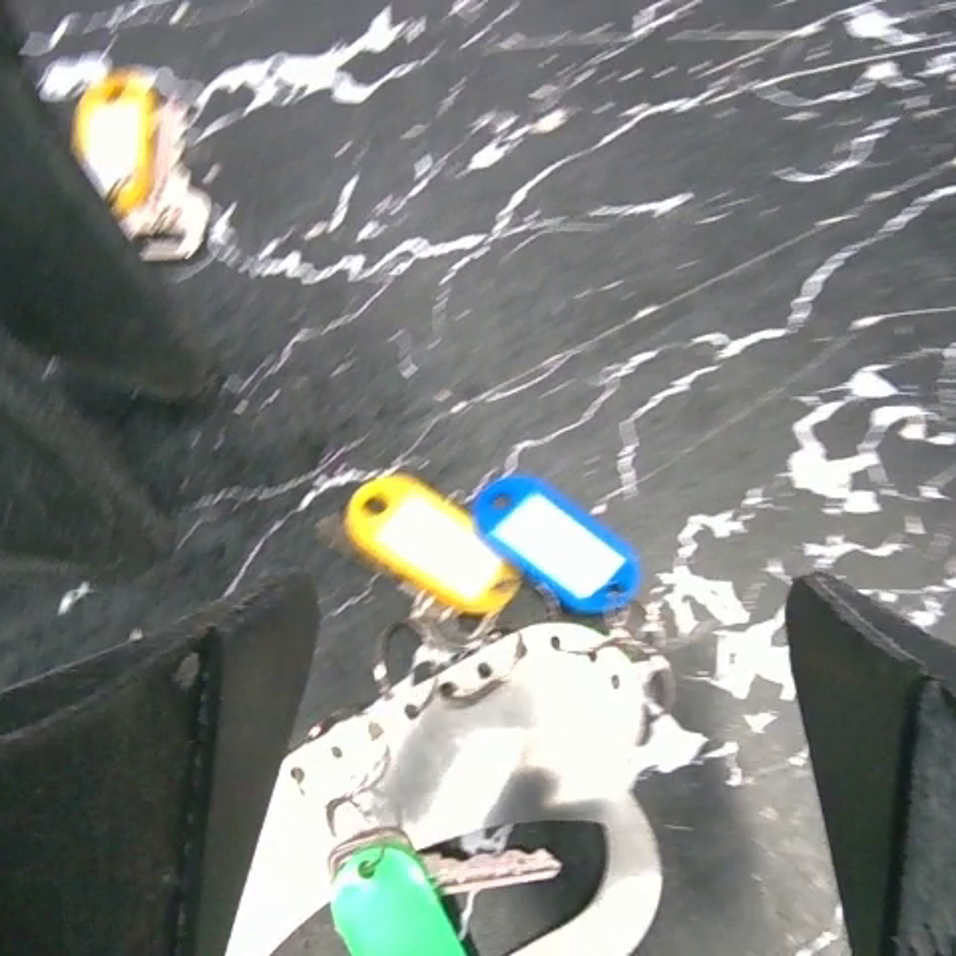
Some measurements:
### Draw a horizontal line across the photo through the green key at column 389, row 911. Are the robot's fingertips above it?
Yes.

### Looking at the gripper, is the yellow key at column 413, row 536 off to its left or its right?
Left for the yellow key at column 413, row 536.

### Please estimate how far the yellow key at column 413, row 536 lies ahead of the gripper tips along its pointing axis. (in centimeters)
5 centimeters.

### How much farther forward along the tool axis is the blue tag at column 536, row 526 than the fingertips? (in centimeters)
5 centimeters or so.

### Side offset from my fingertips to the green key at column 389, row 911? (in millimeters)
It comes to 38 millimeters to the left.

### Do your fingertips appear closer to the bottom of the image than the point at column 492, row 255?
Yes.

